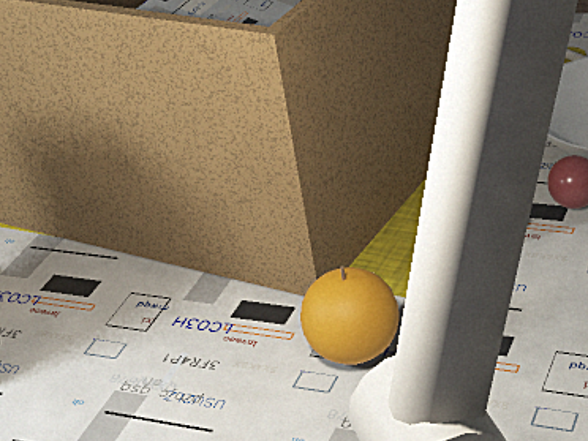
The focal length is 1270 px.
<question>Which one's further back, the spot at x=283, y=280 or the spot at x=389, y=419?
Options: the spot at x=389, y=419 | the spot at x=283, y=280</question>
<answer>the spot at x=283, y=280</answer>
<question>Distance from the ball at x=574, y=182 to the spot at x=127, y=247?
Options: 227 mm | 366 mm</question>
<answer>366 mm</answer>
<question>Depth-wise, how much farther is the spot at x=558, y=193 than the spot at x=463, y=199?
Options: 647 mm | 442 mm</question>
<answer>442 mm</answer>
